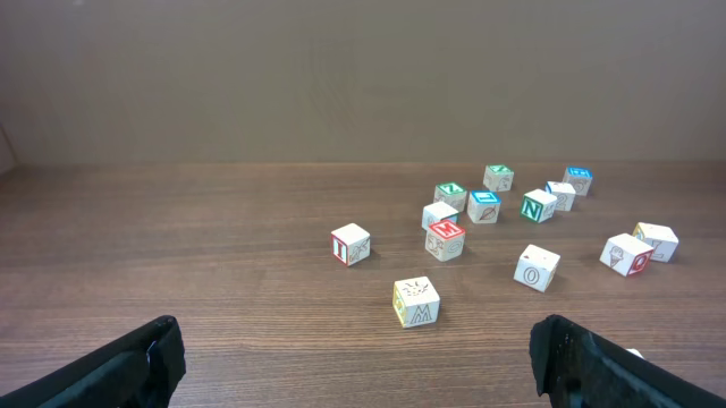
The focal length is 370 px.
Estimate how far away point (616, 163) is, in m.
0.628
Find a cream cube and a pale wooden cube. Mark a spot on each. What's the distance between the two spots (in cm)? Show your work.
Cream cube: at (626, 255), depth ~ 37.0 cm
Pale wooden cube: at (416, 300), depth ~ 30.7 cm
Gap in the image plane ~ 22.5 cm
Depth gap = 37.0 - 30.7 = 6.3 cm
Distance = sqrt(gap in the image plane**2 + depth gap**2) = sqrt(22.5**2 + 6.3**2) = 23.4 cm
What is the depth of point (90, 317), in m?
0.323
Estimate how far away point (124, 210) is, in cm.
48.6
